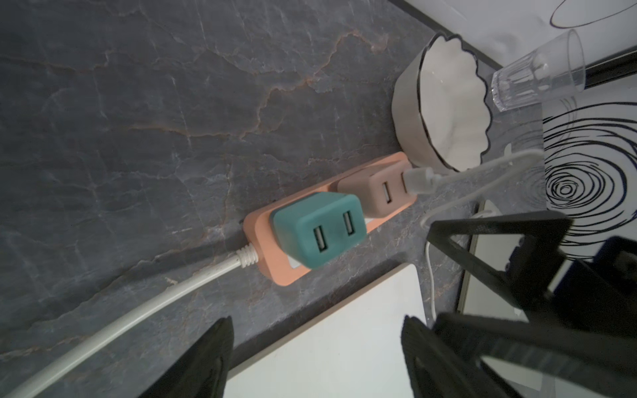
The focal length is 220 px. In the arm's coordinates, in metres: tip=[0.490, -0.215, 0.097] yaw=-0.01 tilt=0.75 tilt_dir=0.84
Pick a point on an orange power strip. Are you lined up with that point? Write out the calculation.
Orange power strip: pixel (272, 272)
Where the gripper would land, going straight down: (256, 279)
Error right in the picture ≈ 0.002 m
Error up in the picture ≈ 0.010 m
Picture right, in the arm's axes = (cos(yaw), sin(yaw)) = (cos(-0.01), sin(-0.01)) = (1.000, -0.010)
Picture up, in the arm's axes = (-sin(yaw), cos(yaw)) = (0.010, 1.000)
Move = error right · picture right + error up · picture up = 0.002 · (1.000, -0.010) + 0.010 · (0.010, 1.000) = (0.002, 0.010) m
Goal = tip + move = (0.490, -0.215) + (0.002, 0.010) = (0.492, -0.205) m
Length of the move = √(0.002² + 0.010²) = 0.010 m
Lined up (within 0.02 m)? 0.010 < 0.02, so yes
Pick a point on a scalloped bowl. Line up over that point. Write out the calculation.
Scalloped bowl: pixel (445, 103)
Where the gripper would land, going straight down: (256, 279)
Error right in the picture ≈ 0.237 m
Error up in the picture ≈ 0.179 m
Picture right, in the arm's axes = (cos(yaw), sin(yaw)) = (cos(-0.01), sin(-0.01)) = (1.000, -0.010)
Picture up, in the arm's axes = (-sin(yaw), cos(yaw)) = (0.010, 1.000)
Move = error right · picture right + error up · picture up = 0.237 · (1.000, -0.010) + 0.179 · (0.010, 1.000) = (0.239, 0.177) m
Goal = tip + move = (0.490, -0.215) + (0.239, 0.177) = (0.729, -0.038) m
Length of the move = √(0.239² + 0.177²) = 0.297 m
Lined up to begin with (within 0.02 m)? 0.297 ≥ 0.02, so no
